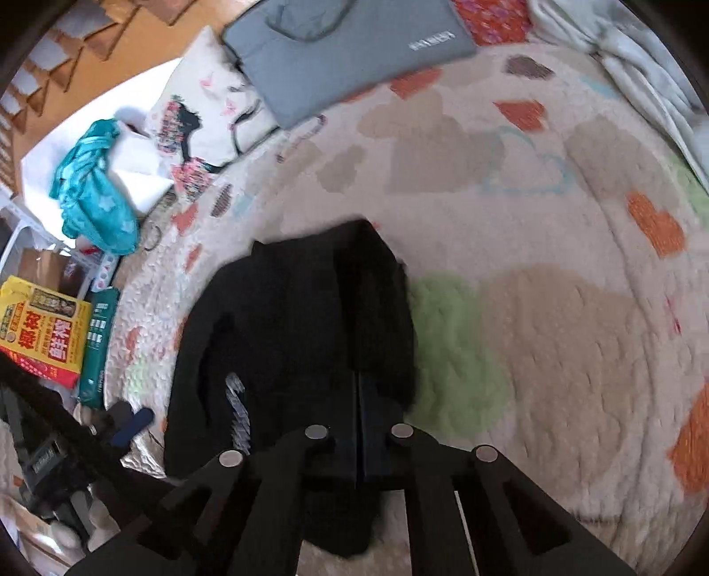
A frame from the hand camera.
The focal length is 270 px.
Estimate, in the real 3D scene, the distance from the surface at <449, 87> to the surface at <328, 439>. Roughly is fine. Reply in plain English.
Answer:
The distance is about 37 cm.
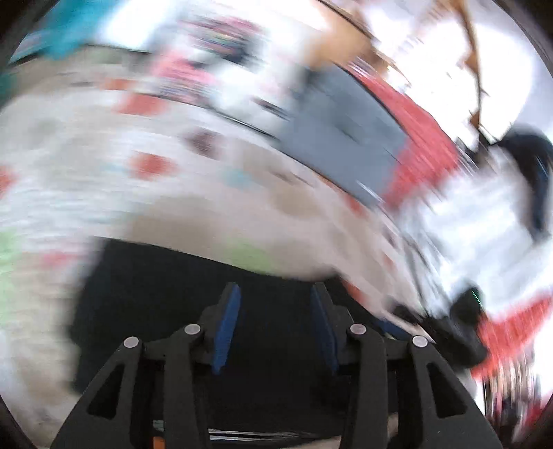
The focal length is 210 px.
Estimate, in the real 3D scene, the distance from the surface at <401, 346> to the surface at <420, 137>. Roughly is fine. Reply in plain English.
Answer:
The distance is about 75 cm.
